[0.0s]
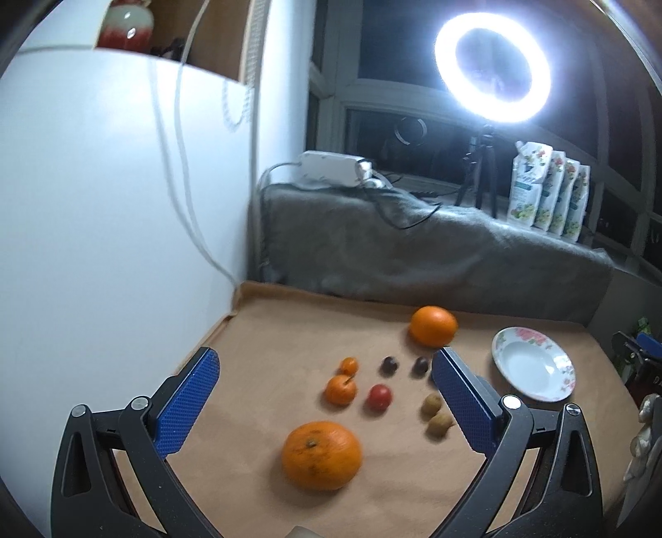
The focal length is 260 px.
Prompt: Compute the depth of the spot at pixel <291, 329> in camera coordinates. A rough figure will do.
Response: About 40 cm

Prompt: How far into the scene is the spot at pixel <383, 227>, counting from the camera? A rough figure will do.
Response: About 40 cm

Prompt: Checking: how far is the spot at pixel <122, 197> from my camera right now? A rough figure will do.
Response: About 17 cm

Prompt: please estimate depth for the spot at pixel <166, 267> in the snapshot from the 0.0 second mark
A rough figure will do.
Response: About 25 cm

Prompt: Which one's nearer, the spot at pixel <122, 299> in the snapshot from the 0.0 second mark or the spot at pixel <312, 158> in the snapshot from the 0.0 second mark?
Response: The spot at pixel <122, 299> in the snapshot from the 0.0 second mark

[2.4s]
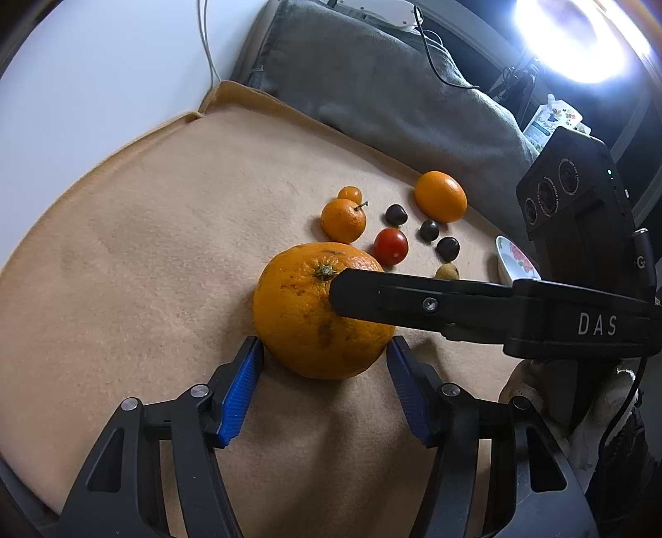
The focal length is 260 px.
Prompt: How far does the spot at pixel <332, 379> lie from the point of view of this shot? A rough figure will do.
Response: About 11 cm

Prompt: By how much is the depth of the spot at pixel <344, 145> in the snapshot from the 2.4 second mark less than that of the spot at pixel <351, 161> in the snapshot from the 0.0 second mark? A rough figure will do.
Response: 6 cm

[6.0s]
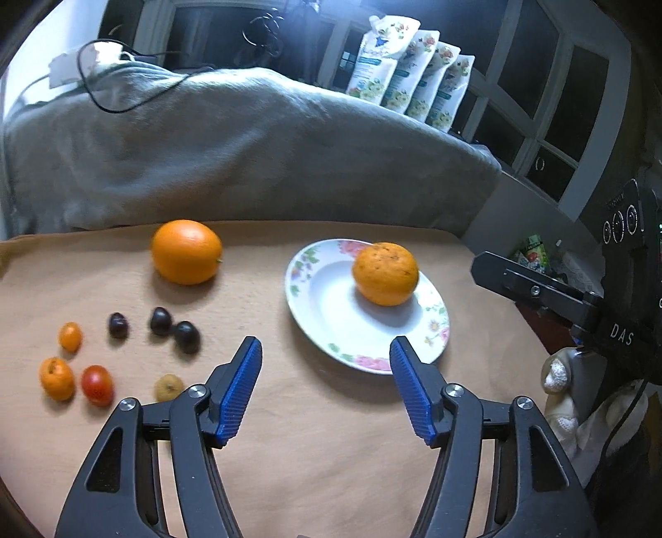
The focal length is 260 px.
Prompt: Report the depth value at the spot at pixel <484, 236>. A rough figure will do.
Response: About 53 cm

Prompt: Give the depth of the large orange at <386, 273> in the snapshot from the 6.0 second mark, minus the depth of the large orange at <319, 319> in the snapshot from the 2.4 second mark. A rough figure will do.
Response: 15 cm

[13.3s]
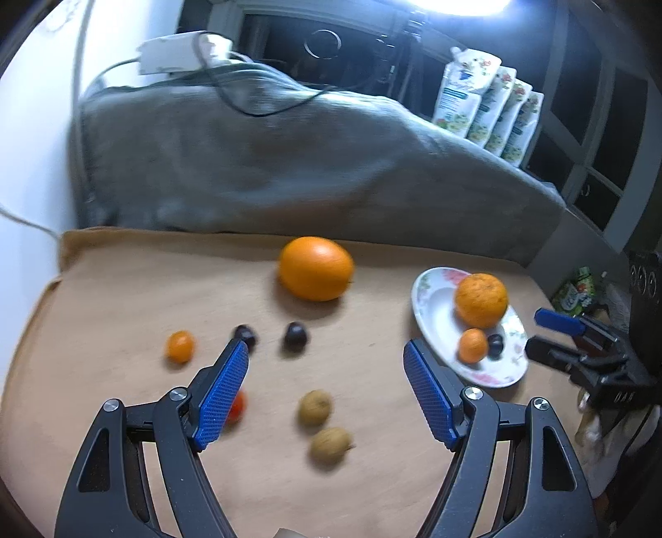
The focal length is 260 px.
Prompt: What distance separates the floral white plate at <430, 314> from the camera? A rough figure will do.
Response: About 28 cm

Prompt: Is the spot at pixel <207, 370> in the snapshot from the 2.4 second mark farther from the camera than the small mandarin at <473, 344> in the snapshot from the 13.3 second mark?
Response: No

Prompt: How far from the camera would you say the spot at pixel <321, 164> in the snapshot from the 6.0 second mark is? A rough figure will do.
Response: About 29 cm

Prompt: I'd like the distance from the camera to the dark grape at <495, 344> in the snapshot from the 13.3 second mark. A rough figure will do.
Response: About 25 cm

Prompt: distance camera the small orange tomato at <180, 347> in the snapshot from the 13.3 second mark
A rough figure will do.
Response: About 18 cm

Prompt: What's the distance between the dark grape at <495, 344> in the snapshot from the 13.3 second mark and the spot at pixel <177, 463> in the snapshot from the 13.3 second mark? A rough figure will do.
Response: About 32 cm

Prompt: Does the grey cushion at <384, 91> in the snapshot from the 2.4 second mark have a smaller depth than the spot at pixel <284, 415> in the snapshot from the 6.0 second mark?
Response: No

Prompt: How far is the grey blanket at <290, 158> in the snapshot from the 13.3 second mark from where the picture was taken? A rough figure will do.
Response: About 25 cm

